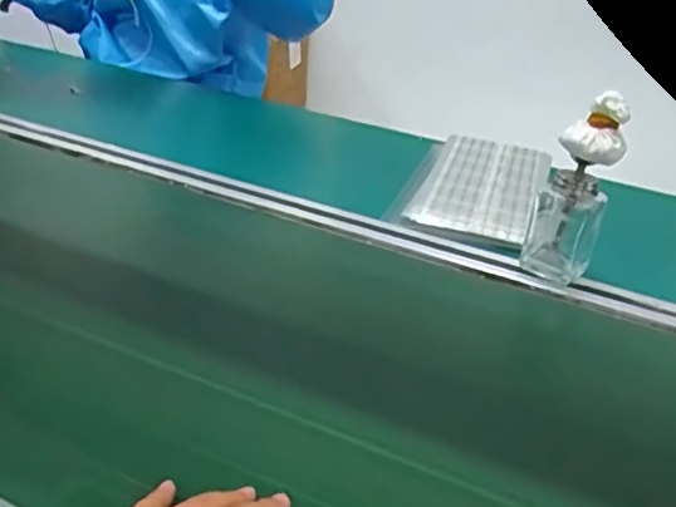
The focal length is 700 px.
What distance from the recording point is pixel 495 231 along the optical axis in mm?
724

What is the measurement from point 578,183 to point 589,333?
136 millimetres

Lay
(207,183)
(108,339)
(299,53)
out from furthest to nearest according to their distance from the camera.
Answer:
(299,53), (207,183), (108,339)

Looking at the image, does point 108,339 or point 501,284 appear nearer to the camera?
point 108,339

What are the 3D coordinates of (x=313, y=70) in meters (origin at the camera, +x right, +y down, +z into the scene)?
(-0.090, -0.675, 2.598)

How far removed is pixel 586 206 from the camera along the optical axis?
0.64 meters

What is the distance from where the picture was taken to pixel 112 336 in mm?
582

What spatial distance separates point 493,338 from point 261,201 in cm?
30.9

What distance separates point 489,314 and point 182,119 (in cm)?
94.2

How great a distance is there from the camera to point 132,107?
1.39 m

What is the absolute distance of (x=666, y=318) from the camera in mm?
631

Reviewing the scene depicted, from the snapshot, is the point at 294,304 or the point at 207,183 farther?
the point at 207,183

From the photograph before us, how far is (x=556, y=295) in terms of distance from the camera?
2.156ft

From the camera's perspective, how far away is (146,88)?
4.441 ft

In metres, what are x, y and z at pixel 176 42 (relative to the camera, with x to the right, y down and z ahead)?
(-0.294, -0.386, 1.283)

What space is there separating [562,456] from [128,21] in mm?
1241

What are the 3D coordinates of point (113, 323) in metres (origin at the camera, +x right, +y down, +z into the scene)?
(-0.188, 0.059, 0.591)

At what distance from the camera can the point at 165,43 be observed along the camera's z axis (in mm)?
1392

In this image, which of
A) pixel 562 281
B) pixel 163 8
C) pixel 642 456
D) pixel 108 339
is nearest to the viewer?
pixel 642 456

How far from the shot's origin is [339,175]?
147.4 cm

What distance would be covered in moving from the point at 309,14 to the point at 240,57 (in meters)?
0.27

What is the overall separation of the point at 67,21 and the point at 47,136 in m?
1.05

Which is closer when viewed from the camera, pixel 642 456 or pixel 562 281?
pixel 642 456
